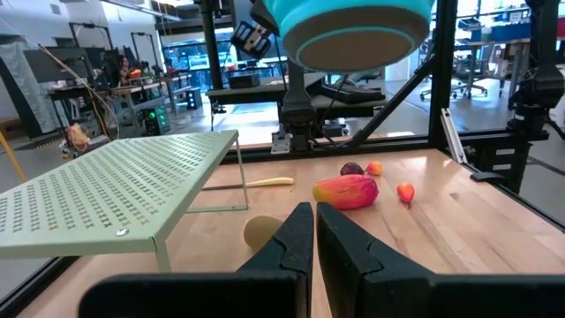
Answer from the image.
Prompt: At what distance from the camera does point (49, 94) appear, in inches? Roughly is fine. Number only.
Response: 150

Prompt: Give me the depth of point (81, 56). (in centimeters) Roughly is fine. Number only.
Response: 390

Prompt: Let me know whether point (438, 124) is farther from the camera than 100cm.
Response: no

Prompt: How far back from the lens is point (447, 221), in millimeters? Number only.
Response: 448

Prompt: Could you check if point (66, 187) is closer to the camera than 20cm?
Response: no

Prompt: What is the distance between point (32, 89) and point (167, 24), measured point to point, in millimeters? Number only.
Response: 2183

